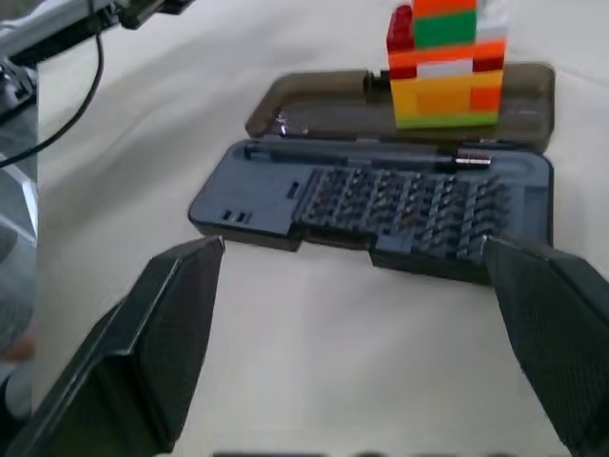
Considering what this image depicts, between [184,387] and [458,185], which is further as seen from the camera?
[458,185]

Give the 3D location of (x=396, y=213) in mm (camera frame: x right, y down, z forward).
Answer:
(53, -8, 205)

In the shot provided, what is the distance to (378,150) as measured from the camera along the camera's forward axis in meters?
0.234

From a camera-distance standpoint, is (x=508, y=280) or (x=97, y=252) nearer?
(x=508, y=280)

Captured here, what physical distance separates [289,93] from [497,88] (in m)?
0.161

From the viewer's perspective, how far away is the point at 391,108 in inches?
11.04

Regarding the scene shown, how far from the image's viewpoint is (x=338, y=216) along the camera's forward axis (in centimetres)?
21.5

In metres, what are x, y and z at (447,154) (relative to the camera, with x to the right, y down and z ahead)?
(0.086, -0.043, 0.217)

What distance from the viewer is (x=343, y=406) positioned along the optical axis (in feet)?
0.531

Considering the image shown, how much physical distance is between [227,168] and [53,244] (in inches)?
6.13

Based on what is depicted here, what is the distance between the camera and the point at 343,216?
0.214 meters

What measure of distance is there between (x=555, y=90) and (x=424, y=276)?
6.57 inches

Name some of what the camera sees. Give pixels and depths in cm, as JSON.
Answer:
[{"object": "case", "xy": [381, 200], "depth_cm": 21.3}, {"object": "bit tray", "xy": [419, 214], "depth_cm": 20.1}]

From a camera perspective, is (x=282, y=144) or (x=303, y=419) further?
(x=282, y=144)

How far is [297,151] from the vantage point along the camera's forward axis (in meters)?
0.252

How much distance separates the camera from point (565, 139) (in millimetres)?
220

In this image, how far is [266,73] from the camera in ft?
1.207

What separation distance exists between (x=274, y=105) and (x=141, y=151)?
0.430ft
